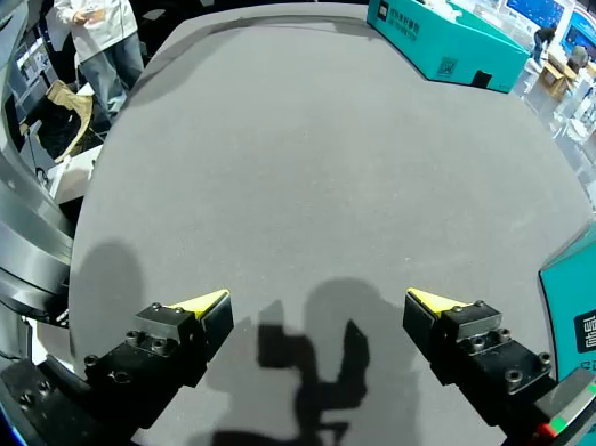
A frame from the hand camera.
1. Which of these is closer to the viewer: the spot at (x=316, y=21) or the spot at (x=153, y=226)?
spot at (x=153, y=226)
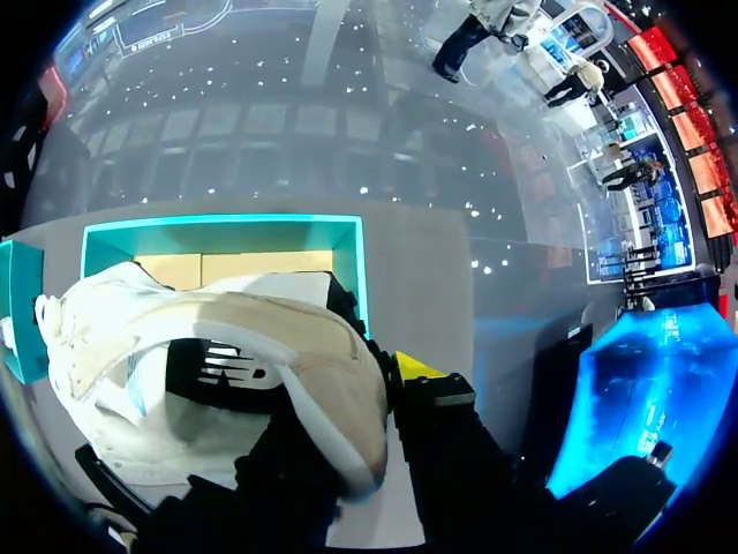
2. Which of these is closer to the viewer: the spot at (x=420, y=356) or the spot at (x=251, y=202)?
spot at (x=251, y=202)
